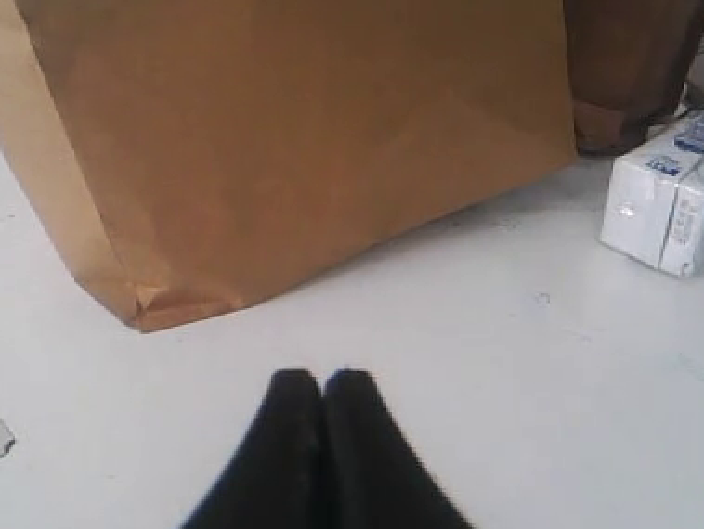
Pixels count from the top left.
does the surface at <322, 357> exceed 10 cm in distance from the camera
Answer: Yes.
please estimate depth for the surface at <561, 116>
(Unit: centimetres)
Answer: 36.8 cm.
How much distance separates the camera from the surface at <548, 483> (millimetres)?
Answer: 311 mm.
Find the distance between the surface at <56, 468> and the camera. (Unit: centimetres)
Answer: 30.2 cm.
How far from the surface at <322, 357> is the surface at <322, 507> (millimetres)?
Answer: 258 mm.
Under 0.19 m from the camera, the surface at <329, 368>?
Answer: No.
